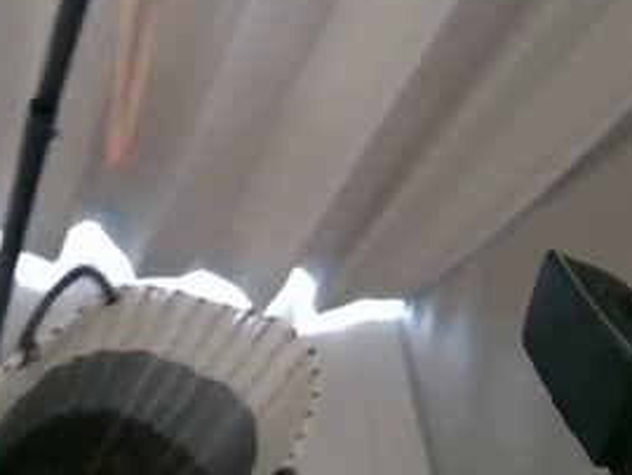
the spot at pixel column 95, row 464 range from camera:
1.16 m
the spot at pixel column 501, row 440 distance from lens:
1.41 m
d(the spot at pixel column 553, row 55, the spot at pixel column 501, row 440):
0.66 m
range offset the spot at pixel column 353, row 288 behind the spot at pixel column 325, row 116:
0.36 m
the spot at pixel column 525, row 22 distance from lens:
1.16 m
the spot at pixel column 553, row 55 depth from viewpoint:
1.22 m
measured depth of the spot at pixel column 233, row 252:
1.45 m
